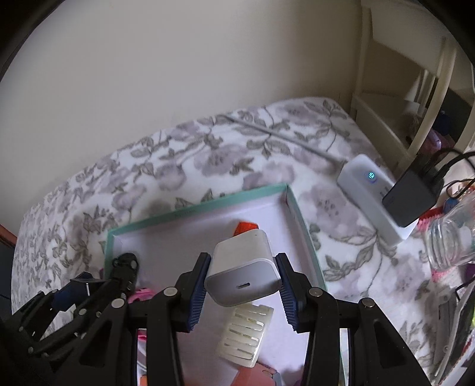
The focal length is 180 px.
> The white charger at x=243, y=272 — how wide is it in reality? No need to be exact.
approximately 39 millimeters
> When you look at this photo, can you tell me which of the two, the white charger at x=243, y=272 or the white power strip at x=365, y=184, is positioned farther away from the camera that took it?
the white power strip
